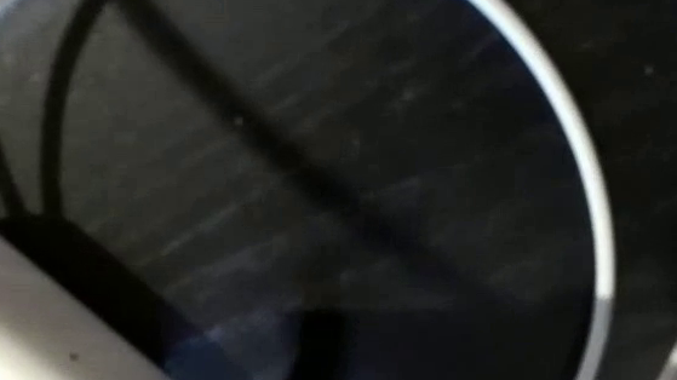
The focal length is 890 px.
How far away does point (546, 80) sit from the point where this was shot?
~138 millimeters
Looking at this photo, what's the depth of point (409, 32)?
~139 millimeters
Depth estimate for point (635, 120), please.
~143 millimeters
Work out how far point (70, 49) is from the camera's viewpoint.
~142 millimeters
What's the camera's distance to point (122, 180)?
~149 millimeters
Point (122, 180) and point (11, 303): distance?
~26 millimeters
